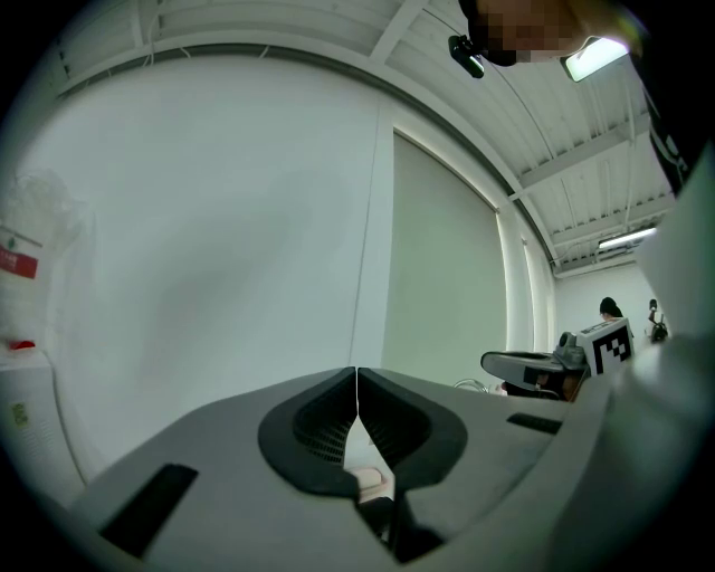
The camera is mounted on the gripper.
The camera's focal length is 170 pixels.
Range to point (x=461, y=258)? Round it. roughly 101 centimetres
camera to point (x=499, y=344) longer than camera to point (x=484, y=193)? no
From this vantage point, how far off is point (x=231, y=242)? Round it. roughly 34 centimetres
How far is point (x=415, y=189) from where the picture was taken? Round it. roughly 92 centimetres
Point (x=215, y=188) closer than 70 centimetres to the lens? yes
Depth estimate for point (x=469, y=241), please. Round it. roughly 111 centimetres
